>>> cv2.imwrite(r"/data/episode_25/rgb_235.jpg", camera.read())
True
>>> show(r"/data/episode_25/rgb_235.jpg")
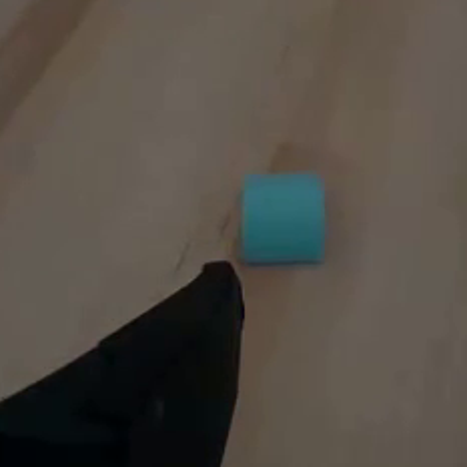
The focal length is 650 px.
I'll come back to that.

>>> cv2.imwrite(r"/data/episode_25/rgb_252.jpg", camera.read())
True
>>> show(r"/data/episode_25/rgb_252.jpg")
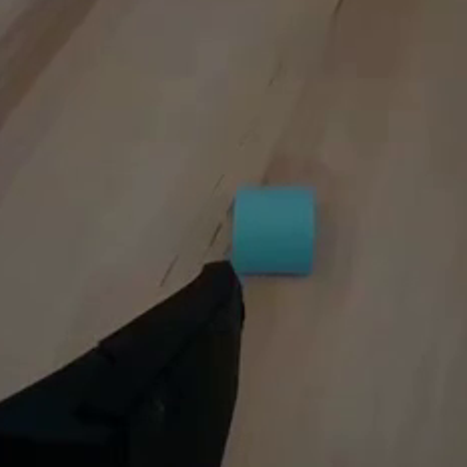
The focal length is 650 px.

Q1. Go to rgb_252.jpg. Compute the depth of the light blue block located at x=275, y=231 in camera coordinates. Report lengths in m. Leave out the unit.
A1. 0.234

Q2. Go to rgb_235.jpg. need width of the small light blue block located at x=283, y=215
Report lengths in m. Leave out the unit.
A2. 0.031

